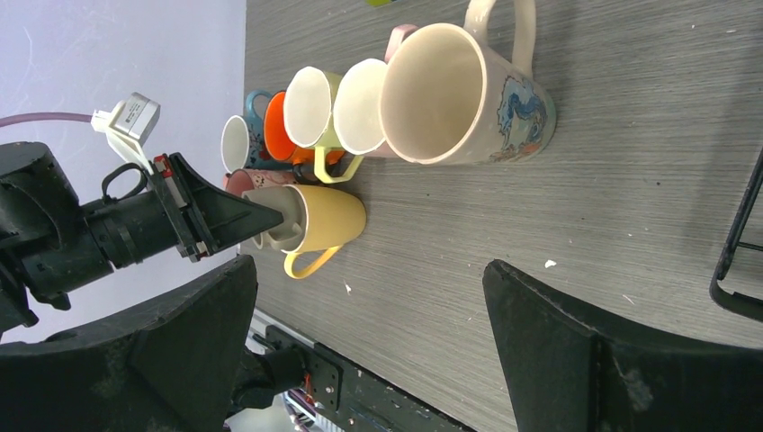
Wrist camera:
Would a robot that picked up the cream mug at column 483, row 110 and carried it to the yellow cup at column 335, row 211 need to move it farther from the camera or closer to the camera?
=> farther
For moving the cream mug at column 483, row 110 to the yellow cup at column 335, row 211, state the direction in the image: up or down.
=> down
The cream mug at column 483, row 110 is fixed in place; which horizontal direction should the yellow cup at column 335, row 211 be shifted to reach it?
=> right
